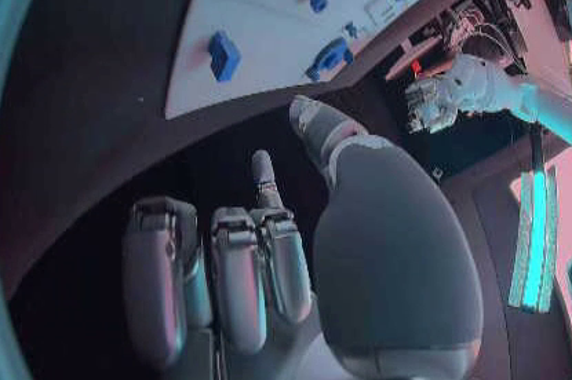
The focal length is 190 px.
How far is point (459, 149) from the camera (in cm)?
257.7
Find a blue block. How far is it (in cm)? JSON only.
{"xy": [226, 58], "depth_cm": 10.2}
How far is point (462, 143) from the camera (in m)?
2.542
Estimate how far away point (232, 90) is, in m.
0.188
